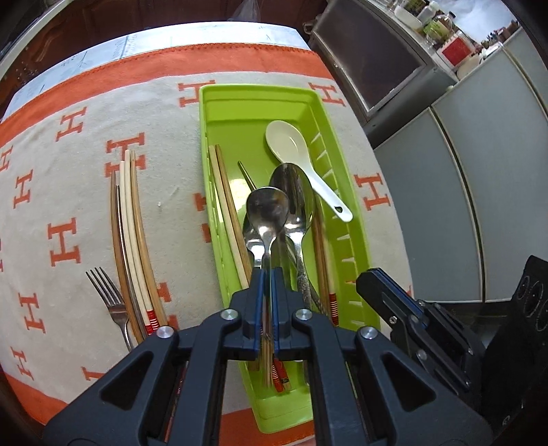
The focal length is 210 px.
which is deeper the small metal spoon at (266, 209) or the large metal spoon at (294, 191) -> The large metal spoon
dist the large metal spoon at (294, 191) to the white ceramic spoon at (290, 144) in cm? -> 5.9 centimeters
Tell me the distance from the camera to the fork at (109, 295). Give it in cm. -> 13.7 centimeters
For the white ceramic spoon at (290, 144) and the spot at (348, 227), whose distance to the camera is larger? -> The white ceramic spoon at (290, 144)
Tell me how much more distant the spot at (233, 280) is than the spot at (243, 376). Give it in cm. -> 5.4 centimeters
Along the viewing direction, how far away is the spot at (311, 96) in cm? -> 19.2 centimeters
